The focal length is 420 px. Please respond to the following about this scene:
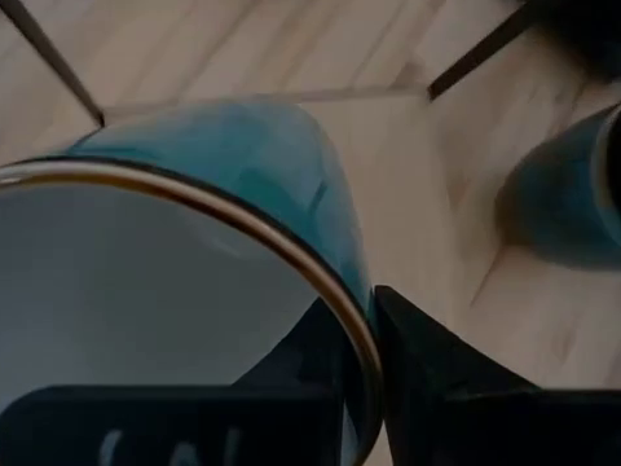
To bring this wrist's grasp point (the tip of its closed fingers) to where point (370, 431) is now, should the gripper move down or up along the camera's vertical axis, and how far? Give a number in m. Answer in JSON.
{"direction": "down", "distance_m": 0.020}

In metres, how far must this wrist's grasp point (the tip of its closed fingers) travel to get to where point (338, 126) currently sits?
0.166

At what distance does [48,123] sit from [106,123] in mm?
32

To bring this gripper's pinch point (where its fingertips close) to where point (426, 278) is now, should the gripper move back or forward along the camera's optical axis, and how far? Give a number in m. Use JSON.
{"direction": "forward", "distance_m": 0.142}

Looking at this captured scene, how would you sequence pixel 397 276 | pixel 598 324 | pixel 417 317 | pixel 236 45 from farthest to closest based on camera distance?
pixel 598 324 → pixel 236 45 → pixel 397 276 → pixel 417 317

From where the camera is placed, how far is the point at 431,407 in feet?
0.198

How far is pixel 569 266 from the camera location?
0.830 feet

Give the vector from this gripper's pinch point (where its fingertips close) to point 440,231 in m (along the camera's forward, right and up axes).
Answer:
(0.148, 0.067, 0.021)

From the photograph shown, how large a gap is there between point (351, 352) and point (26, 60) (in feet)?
0.920

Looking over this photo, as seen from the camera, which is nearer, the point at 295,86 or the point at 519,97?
the point at 295,86

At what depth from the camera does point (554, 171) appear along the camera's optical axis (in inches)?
9.34

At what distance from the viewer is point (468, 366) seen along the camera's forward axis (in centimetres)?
6.4

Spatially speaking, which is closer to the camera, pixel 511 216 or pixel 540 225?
pixel 540 225

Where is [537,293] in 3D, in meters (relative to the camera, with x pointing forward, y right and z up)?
(0.313, 0.174, -0.046)

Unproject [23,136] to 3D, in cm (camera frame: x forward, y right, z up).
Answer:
(25.0, -16.8, 5.7)

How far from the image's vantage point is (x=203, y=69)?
0.276 m

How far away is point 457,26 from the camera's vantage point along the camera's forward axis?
324 millimetres

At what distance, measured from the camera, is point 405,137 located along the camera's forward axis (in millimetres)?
259

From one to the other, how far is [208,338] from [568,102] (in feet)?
1.157

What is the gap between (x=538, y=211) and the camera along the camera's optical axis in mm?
250

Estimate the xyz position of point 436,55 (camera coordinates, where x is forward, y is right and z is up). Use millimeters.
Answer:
(317, 97, 136)

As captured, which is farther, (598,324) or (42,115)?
(598,324)

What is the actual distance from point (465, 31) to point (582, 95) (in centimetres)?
11.7

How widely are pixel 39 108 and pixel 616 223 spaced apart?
328 millimetres

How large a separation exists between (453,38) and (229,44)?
0.172 metres

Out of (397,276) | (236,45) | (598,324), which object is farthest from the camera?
(598,324)

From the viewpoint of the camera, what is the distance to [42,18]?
0.261 metres
